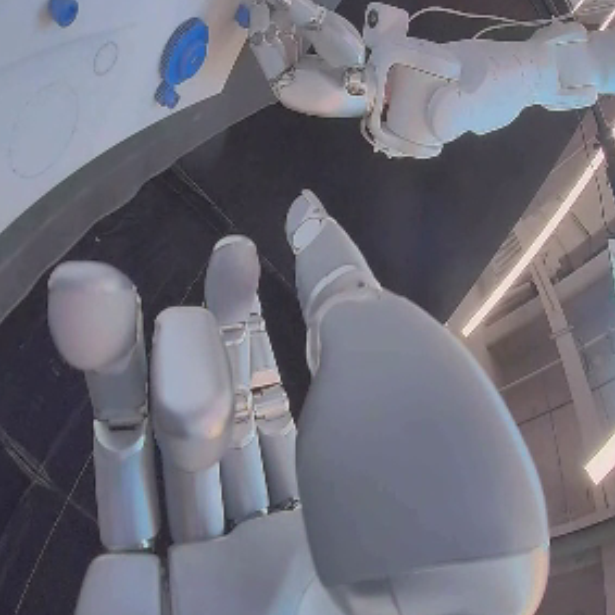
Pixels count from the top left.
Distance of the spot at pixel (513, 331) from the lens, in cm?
The depth is 249.5cm.
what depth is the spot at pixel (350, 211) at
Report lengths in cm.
Its depth is about 112.3cm.
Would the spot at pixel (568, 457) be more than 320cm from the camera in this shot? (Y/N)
N
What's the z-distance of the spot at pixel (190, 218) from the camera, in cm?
I'd estimate 94.8cm.
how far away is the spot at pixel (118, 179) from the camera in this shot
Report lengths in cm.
About 30.2cm.
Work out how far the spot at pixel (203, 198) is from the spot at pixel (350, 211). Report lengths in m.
About 0.556m, straight-line.
